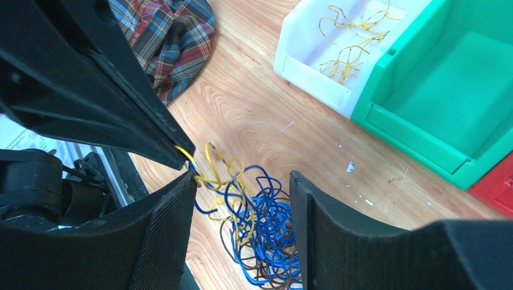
Q1. Determine whether the gripper fingers lie to the left or right of the plaid cloth located at (166, 26) in image coordinates.
A1. right

Q2. With respect to the picture, does the green bin located at (435, 104) head down or up to reach the plaid cloth located at (166, 26)?
A2. up

Q3. Does the hand show up to the left of the white bin located at (305, 49) in the frame? (Y/N)
A3. Y

Q4. left or right: which way does the white bin located at (305, 49) go to reach the green bin located at (435, 104)?
A4. right

Q5. To get the green bin located at (435, 104) onto the white bin located at (305, 49), is the required image direction down or up?
A5. up

